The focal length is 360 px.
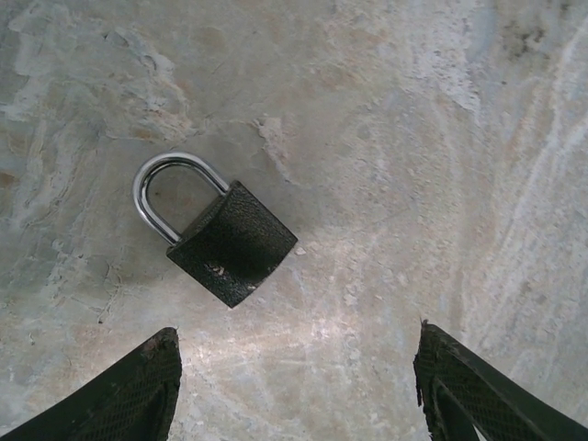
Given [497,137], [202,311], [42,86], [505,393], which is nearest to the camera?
[505,393]

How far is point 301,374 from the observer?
14.2 centimetres

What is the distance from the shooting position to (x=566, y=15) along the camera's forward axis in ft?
0.470

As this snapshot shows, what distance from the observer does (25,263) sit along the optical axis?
107mm

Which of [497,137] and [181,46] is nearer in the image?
[181,46]

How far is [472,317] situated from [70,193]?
6.54 inches

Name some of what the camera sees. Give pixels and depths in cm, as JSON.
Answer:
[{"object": "black padlock", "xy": [230, 243], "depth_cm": 11.1}]

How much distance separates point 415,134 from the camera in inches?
5.31

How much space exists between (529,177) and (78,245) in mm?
177

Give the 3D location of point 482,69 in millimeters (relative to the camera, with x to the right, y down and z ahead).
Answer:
(73, -59, 137)

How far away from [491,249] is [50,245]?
16.8 centimetres

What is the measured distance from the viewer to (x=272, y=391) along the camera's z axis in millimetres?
140

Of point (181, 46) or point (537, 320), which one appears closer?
point (181, 46)

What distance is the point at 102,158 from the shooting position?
107mm

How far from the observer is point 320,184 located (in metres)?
0.128

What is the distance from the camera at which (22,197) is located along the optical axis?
0.338ft

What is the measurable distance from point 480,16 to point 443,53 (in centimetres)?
2.1

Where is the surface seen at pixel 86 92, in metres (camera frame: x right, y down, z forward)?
(-0.059, -0.037, 0.102)
